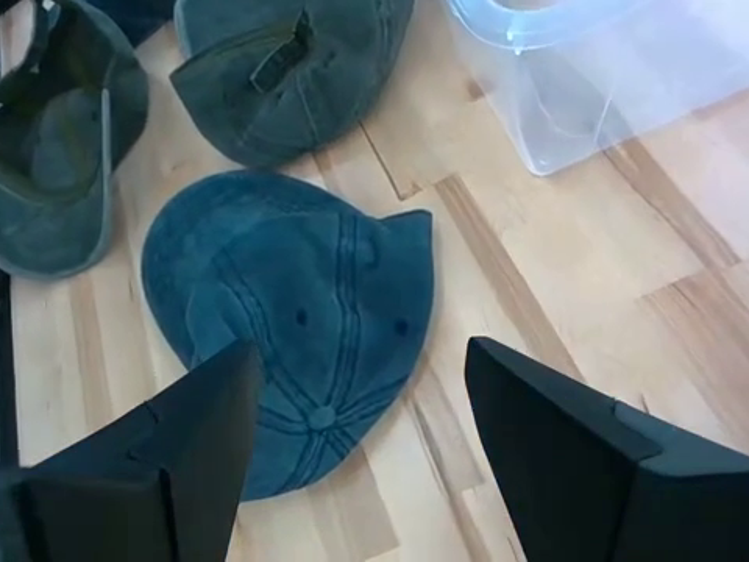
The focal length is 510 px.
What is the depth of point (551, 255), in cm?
30.5
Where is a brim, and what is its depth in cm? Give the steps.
Pixel: (242, 197)
Edge pixels: (152, 309), (296, 180)
Span in the image = sqrt((296 - 152)^2 + (309 - 180)^2) = 193 px
Actual span: about 14.4 cm
Depth = focal length * actual span / span in the image = 510 * 14.4 / 193 = 38.1 cm
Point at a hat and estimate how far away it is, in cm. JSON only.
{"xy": [276, 270], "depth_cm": 32.7}
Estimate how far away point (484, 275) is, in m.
0.317
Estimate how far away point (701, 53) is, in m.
0.311
